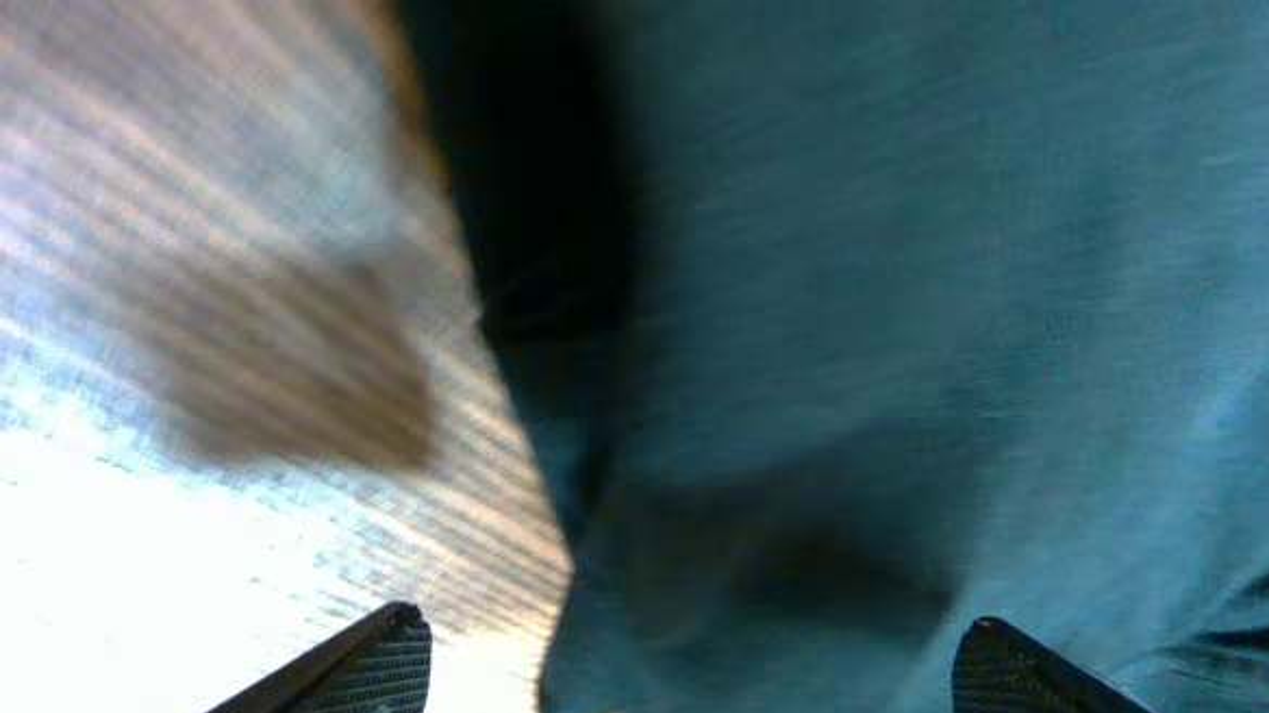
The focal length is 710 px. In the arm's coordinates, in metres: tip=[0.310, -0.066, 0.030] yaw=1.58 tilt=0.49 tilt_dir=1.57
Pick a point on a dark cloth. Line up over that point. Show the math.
Dark cloth: at (935, 270)
Going straight down, the gripper lands at: (597, 505)
Error right in the picture ~ 0.061 m
Error up in the picture ~ 0.036 m
Picture right, in the arm's axes = (cos(yaw), sin(yaw)) = (cos(1.58), sin(1.58)) = (-0.009, 1.000)
Picture up, in the arm's axes = (-sin(yaw), cos(yaw)) = (-1.000, -0.009)
Move = error right * picture right + error up * picture up = 0.061 * (-0.009, 1.000) + 0.036 * (-1.000, -0.009) = (-0.037, 0.061) m
Goal = tip + move = (0.310, -0.066) + (-0.037, 0.061) = (0.273, -0.005) m
Distance to move = sqrt((-0.037)**2 + 0.061**2) = 0.071 m
Lined up already (within 0.02 m)? 0.071 >= 0.02, so no
